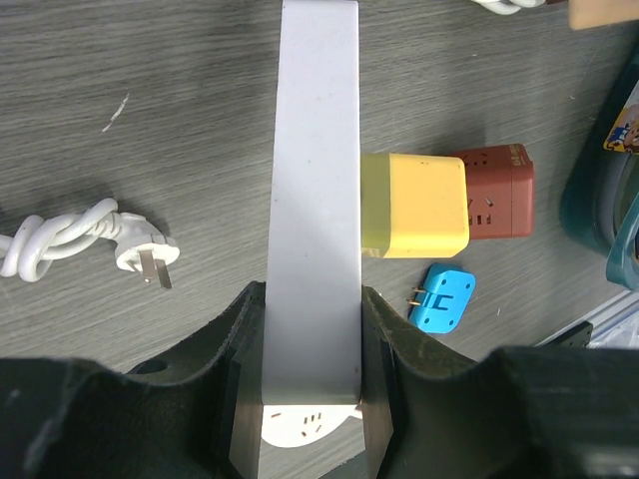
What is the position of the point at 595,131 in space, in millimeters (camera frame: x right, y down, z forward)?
(288, -116, 407)

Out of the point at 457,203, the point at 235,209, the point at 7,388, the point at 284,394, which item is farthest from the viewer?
the point at 235,209

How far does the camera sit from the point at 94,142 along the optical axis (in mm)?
201

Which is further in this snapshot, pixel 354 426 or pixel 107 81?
pixel 354 426

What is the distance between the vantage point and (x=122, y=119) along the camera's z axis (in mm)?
203

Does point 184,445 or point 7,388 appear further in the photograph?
point 184,445

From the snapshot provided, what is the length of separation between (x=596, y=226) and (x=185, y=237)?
1.374 ft

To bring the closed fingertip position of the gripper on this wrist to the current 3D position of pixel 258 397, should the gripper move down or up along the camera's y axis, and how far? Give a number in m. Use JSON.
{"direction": "down", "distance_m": 0.027}

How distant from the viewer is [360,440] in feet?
1.344

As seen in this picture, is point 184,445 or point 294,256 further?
point 294,256

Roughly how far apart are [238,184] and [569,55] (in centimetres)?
32.1

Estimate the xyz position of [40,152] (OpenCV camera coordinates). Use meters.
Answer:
(-0.138, -0.044, 0.192)

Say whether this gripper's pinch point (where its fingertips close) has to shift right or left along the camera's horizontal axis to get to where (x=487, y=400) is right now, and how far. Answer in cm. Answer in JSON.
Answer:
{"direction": "right", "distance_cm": 2.2}

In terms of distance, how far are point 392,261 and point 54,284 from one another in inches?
9.52

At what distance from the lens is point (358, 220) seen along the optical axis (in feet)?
0.436

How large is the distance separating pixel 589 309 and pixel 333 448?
1.406 feet

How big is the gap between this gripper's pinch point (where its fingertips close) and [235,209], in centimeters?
12.1

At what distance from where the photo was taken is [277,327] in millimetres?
120

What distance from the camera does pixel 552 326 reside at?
52.6cm

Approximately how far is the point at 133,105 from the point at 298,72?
10.4 cm

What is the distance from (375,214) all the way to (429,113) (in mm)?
176

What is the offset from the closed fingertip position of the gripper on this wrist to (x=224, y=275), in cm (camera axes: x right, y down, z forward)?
(-6.2, 0.5, 11.5)

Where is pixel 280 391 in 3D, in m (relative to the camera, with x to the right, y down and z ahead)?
(-0.012, 0.044, 0.115)

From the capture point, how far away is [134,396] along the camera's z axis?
4.3 cm

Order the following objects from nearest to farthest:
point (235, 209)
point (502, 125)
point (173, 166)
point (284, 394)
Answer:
point (284, 394)
point (173, 166)
point (235, 209)
point (502, 125)

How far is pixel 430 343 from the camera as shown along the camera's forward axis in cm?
8.6

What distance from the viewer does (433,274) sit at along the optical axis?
0.353m
